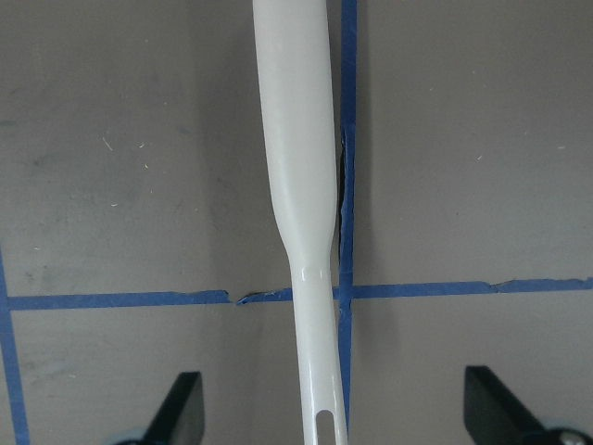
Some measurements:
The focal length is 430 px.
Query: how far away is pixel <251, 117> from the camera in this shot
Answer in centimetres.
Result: I'd say 27.8 cm.
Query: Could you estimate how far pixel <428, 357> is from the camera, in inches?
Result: Approximately 12.8 in.
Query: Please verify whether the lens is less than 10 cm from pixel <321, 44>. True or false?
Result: False.
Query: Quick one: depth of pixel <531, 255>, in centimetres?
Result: Pixel <531, 255> sits about 31.5 cm away.
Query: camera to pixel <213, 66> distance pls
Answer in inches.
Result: The camera is 10.6 in from pixel <213, 66>.
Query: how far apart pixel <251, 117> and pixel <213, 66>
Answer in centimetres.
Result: Close to 3.9 cm.
